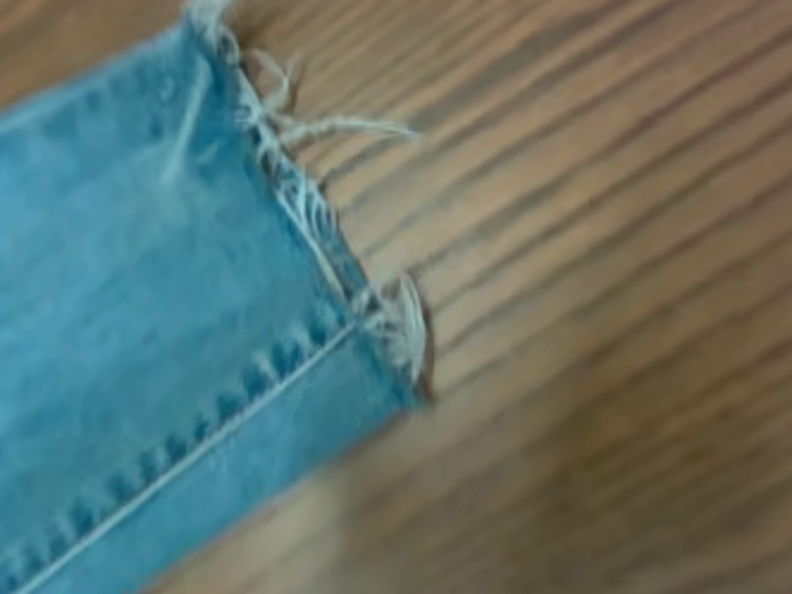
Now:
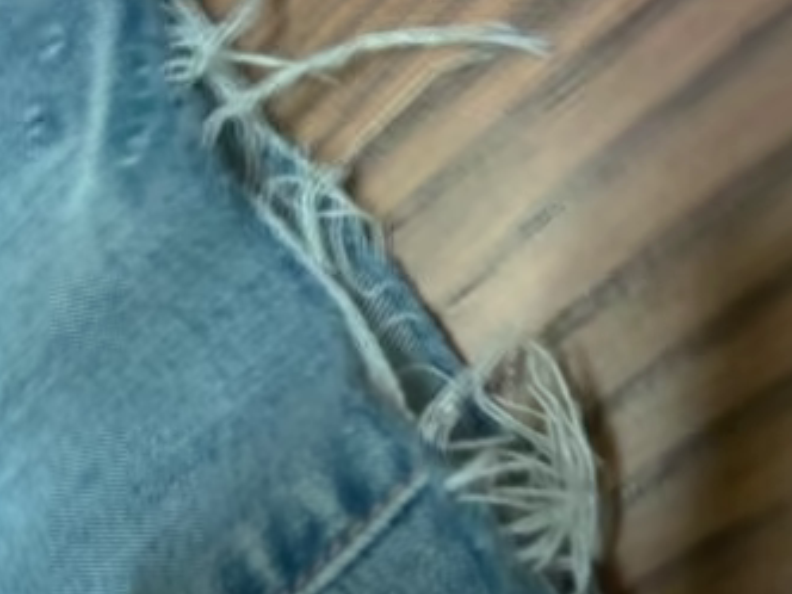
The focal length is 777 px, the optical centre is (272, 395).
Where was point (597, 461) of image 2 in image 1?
[426, 333]
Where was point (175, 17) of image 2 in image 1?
[241, 88]
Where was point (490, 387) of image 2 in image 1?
[382, 294]
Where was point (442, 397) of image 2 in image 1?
[361, 293]
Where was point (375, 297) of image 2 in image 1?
[330, 248]
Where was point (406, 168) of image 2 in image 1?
[350, 186]
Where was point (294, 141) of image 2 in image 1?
[296, 164]
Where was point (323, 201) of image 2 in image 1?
[309, 197]
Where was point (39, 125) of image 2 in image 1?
[147, 131]
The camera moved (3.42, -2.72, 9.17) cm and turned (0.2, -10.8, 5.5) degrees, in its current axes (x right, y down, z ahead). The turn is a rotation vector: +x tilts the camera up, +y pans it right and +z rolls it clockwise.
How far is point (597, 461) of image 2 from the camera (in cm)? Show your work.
Match in image 1: (426, 333)
Lens distortion: small
With the camera's turn undone = (426, 333) rotated by (-0.2, 10.8, -5.5) degrees = (579, 310)
Parallax in y = 310 - 461 = -151 px
Pixels from centre = 310 - 395 = -85 px
Depth = (focal length * move down - pixels from centre * move ahead) / parallax = (777 * (-2.72) - (-85) * 9.17) / (-151) = (-2113.44 - (-779.45)) / (-151) = -1333.99 / (-151) = 8.8 cm
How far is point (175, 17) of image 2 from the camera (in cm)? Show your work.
Match in image 1: (241, 88)
Lens distortion: small
With the camera's turn undone = (241, 88) rotated by (-0.2, 10.8, -5.5) degrees = (359, 86)
Parallax in x = 359 - 175 = 184 px
Pixels from centre = 359 - 272 = 87 px
Depth = (focal length * move right - pixels from centre * move ahead) / parallax = (777 * 3.42 - 87 * 9.17) / 184 = (2657.34 - 797.79) / 184 = 1859.55 / 184 = 10.1 cm
